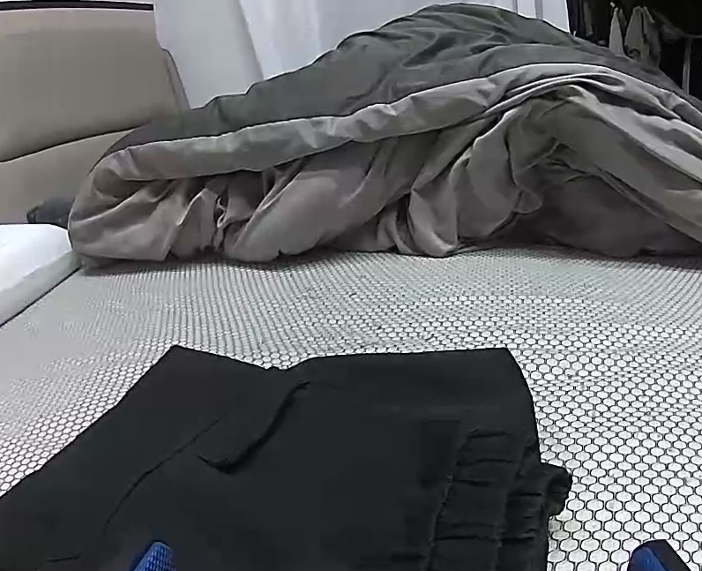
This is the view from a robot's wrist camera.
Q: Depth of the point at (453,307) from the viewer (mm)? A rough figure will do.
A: 524 mm
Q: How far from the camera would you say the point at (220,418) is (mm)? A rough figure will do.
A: 343 mm
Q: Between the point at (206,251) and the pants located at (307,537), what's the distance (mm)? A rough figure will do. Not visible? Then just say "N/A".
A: 620 mm
